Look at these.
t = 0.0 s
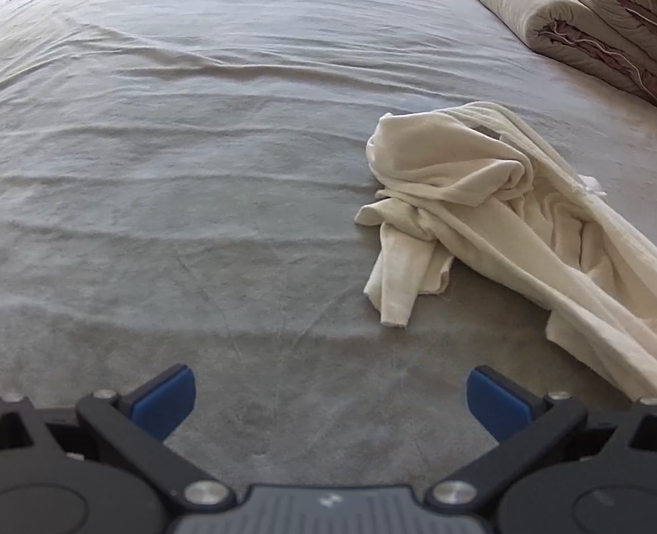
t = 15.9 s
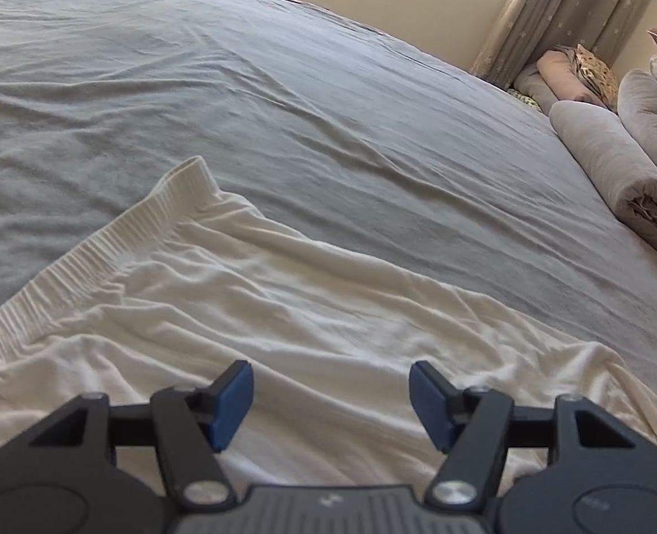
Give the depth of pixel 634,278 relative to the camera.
0.485 m
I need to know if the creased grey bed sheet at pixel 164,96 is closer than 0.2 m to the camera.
no
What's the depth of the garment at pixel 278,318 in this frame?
0.215 m
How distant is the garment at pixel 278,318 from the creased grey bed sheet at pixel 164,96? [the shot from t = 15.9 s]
0.263 m
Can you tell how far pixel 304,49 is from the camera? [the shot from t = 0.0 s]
0.446 m
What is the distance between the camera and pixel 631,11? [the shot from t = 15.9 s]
1.634 m
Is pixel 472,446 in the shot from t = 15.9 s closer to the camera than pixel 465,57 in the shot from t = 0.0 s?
yes
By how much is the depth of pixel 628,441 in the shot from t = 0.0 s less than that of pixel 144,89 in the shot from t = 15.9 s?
0.284 m
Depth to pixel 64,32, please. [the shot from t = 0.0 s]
0.459 m
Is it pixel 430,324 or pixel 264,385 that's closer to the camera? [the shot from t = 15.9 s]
pixel 264,385
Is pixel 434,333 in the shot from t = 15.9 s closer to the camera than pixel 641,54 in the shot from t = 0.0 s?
yes
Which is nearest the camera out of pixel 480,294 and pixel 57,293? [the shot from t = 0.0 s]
pixel 57,293
